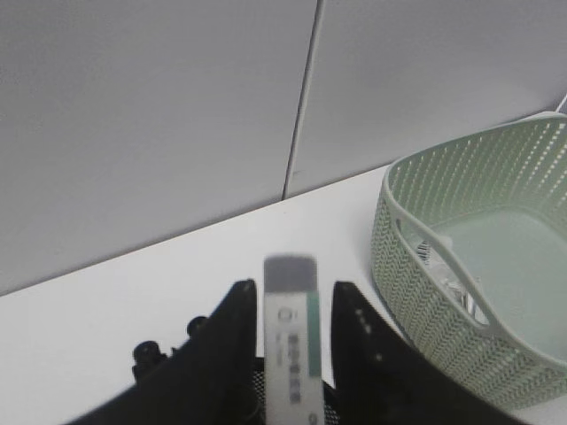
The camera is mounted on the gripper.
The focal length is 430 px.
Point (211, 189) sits 31.1 centimetres from the camera.
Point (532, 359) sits 19.0 centimetres from the camera.
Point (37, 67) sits 19.7 centimetres from the camera.
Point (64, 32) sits 19.3 centimetres from the camera.
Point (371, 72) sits 32.3 centimetres from the camera.
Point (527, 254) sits 35.2 centimetres from the camera.
